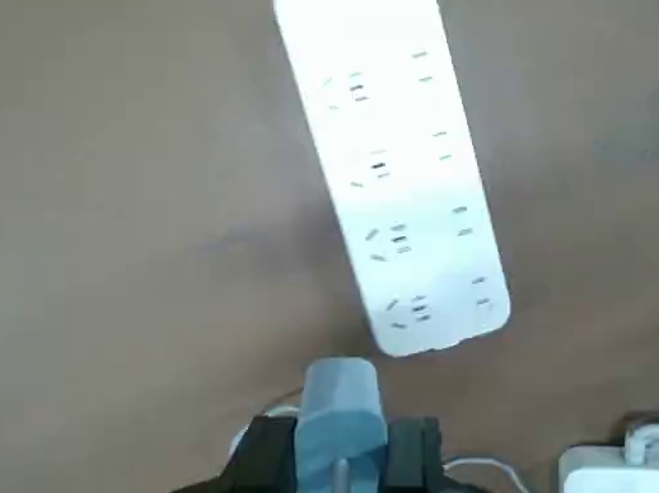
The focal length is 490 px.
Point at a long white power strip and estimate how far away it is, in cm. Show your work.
Position in the image: (363, 37)
Opposite edges: (324, 173), (470, 136)
Size in pixels = √((470 − 324)² + (173 − 136)²) = 151 px
True size ≈ 8.1 cm
Depth = focal length × true size / size in pixels = 490 × 8.1 / 151 = 26.3 cm
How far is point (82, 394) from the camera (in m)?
0.318
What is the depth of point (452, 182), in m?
0.269
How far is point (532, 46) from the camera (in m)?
0.275
